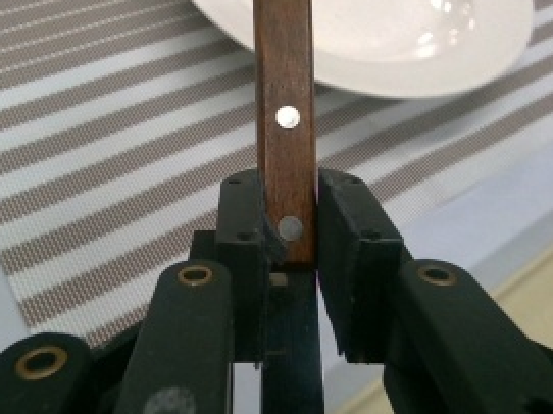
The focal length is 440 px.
(1) Could you check which is nearer to the camera, the surface at x=443, y=196 or the surface at x=496, y=119?
Solution: The surface at x=443, y=196 sits closer.
(2) So how far away from us is the surface at x=149, y=113 in this picture?
Solution: Around 214 millimeters.
(3) Need depth of the surface at x=27, y=151 from the camera.
Solution: Approximately 190 millimeters.
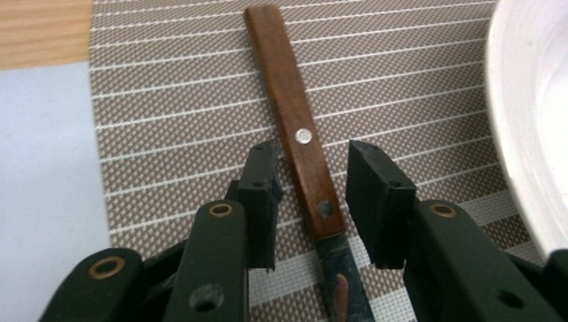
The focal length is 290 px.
(4) Could you check which is nearer to the camera, the surface at x=425, y=70 or the surface at x=347, y=247?
Solution: The surface at x=347, y=247 sits closer.
(5) So how far away from us is the surface at x=536, y=66 in this picture?
Solution: Around 119 millimeters.
(6) Need depth of the surface at x=339, y=293 from the camera.
Solution: Approximately 99 millimeters.
